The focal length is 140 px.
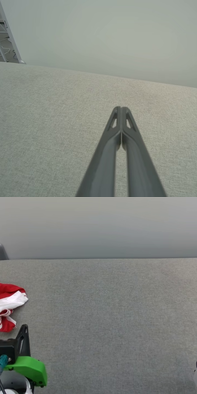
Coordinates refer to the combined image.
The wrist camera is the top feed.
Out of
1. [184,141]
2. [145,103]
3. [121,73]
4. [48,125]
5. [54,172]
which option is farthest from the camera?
[121,73]

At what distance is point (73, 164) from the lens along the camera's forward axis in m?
0.218

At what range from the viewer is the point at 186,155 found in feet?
0.705

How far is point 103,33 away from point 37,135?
48.8 centimetres

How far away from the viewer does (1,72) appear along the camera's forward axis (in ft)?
1.528

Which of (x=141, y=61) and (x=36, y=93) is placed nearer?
(x=36, y=93)

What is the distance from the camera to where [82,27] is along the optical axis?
1.954 feet

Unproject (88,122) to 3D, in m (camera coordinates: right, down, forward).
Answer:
(-0.021, 0.049, 0.281)

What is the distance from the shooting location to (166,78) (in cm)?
59.0

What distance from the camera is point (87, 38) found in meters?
0.618

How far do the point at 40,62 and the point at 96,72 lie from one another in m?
0.341

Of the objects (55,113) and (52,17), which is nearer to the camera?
(55,113)

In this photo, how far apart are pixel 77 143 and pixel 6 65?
0.458 metres

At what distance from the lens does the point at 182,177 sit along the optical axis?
0.624ft

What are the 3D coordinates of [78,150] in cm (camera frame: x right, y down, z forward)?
(-3.3, 8.8, 23.5)

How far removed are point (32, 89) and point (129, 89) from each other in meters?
0.263

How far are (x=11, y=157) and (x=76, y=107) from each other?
0.144 metres

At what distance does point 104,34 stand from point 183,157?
53.8cm

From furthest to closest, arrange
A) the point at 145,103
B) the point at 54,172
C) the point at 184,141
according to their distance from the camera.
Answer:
the point at 145,103, the point at 184,141, the point at 54,172

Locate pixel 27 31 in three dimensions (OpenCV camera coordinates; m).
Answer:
(-0.353, -0.336, 0.710)

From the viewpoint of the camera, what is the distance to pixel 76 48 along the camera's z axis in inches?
26.28

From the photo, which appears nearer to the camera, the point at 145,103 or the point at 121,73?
the point at 145,103

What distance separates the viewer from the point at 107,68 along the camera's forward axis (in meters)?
0.670
